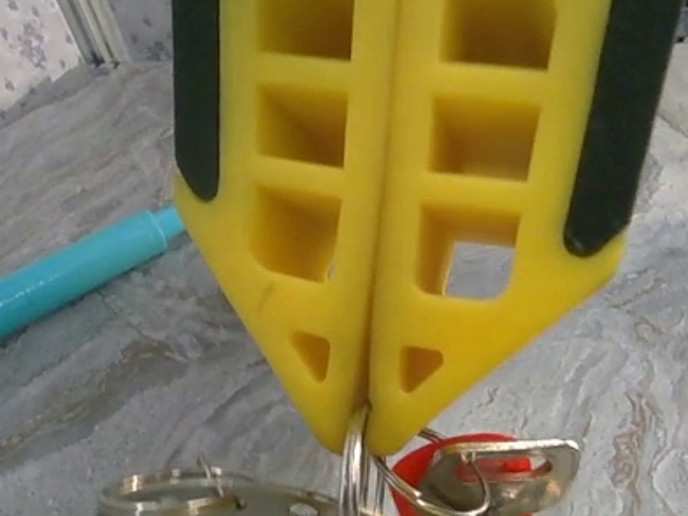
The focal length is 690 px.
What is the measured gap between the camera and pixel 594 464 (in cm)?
29.7

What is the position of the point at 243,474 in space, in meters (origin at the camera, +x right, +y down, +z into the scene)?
(-0.049, 0.105, 0.327)

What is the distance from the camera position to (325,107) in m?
0.08

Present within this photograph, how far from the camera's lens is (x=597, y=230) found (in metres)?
0.07

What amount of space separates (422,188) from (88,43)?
887 mm

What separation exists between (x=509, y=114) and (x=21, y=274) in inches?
16.84

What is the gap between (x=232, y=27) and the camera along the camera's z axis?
0.249 ft

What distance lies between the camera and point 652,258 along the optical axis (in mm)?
389

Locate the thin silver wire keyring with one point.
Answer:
(353,494)

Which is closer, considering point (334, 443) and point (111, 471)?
point (334, 443)

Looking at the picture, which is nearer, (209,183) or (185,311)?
(209,183)

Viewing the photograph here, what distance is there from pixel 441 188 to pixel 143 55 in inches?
34.85

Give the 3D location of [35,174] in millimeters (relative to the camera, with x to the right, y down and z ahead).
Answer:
(-276, -74, 615)

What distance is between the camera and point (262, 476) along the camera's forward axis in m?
0.33

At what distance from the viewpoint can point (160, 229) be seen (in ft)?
1.54

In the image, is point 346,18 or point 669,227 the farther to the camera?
point 669,227

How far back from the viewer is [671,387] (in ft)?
1.05

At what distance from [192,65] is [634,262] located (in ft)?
1.18
